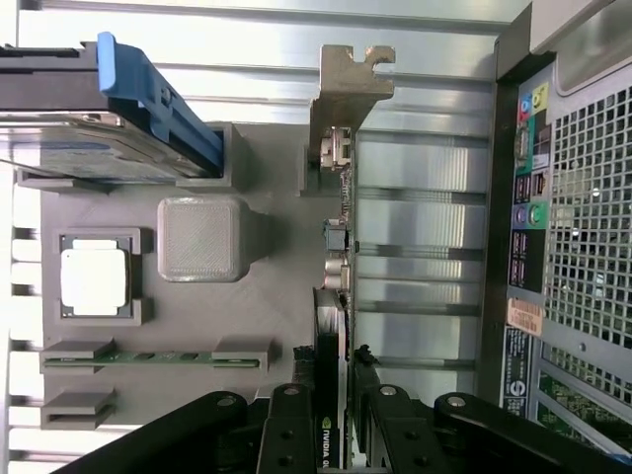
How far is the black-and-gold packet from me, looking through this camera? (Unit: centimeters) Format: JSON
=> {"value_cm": null}
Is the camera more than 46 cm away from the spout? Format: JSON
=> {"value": null}
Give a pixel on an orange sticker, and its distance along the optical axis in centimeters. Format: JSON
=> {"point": [526, 315], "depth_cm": 23.3}
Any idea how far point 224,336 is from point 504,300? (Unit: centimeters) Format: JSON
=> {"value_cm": 19.1}
